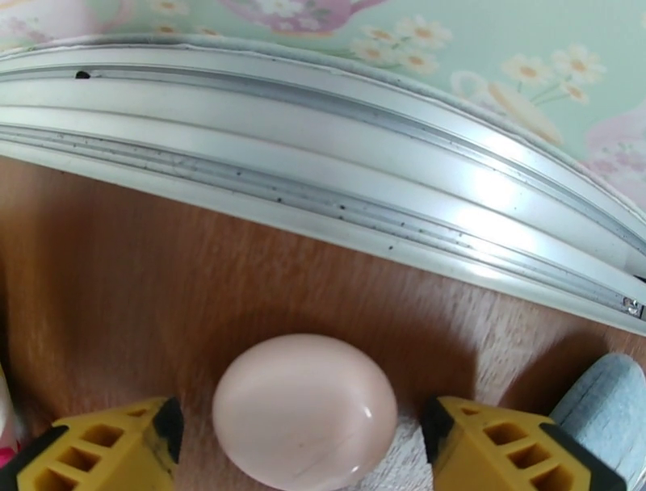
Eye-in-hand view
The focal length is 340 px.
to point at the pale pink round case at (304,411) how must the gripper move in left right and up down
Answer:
Left: 0.3 centimetres; up: 1.9 centimetres
